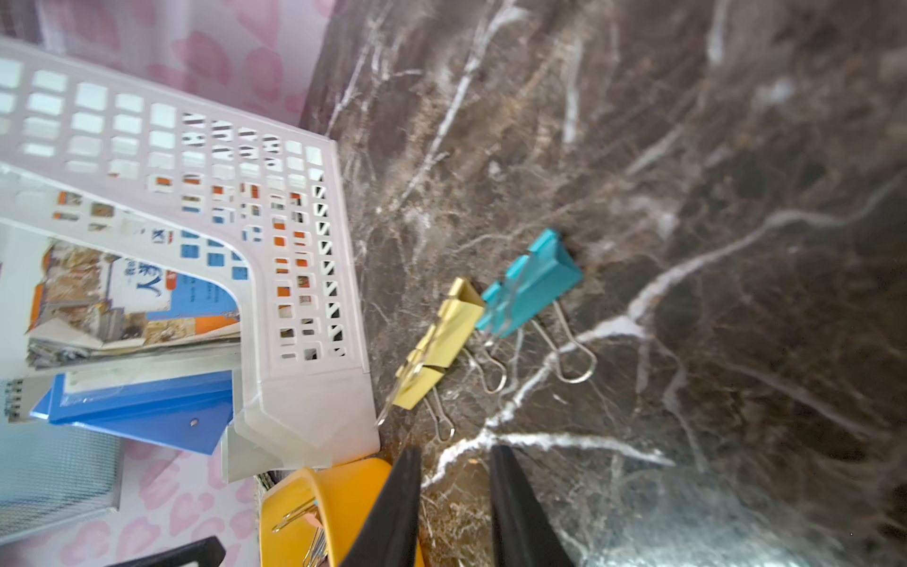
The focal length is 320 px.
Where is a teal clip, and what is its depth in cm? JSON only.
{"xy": [543, 274], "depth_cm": 13.4}
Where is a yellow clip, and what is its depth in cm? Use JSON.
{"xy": [439, 347], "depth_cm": 19.0}
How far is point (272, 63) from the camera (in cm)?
45.3
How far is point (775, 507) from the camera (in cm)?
9.4
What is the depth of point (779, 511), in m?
0.094
